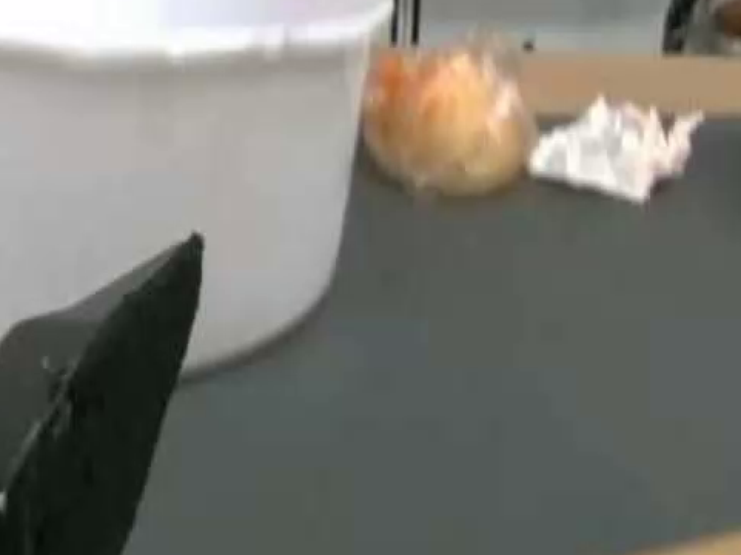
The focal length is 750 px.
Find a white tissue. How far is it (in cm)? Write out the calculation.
Position in the image: (615, 153)
Endpoints: (553, 129), (685, 161)
Span in the image = √((685 − 553)² + (161 − 129)²) = 136 px
Actual span ≈ 8.6 cm
Distance from the camera = focal length × actual span ÷ span in the image = 750 × 8.6 ÷ 136 = 47.4 cm
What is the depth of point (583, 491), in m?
0.232
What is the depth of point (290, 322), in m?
0.282
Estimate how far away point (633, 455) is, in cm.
24.8
